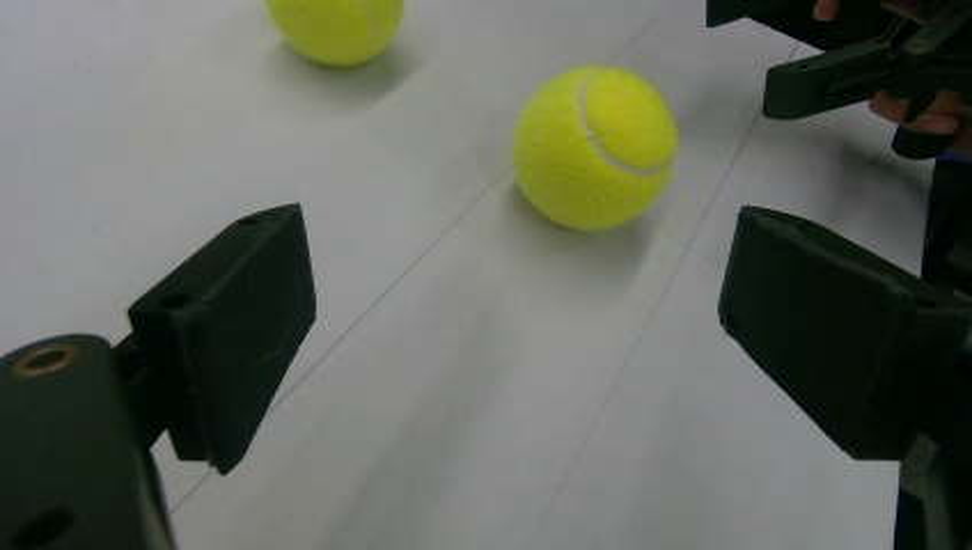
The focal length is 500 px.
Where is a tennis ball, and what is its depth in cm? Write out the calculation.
Pixel: (594, 140)
Edges: (596, 67), (596, 230)
Size in pixels = 230 − 67 = 163 px
Physical size ≈ 6.3 cm
Distance from the camera = focal length × physical size ÷ size in pixels = 500 × 6.3 ÷ 163 = 19.3 cm
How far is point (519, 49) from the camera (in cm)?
30.3
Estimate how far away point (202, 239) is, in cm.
19.2
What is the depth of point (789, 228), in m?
0.085
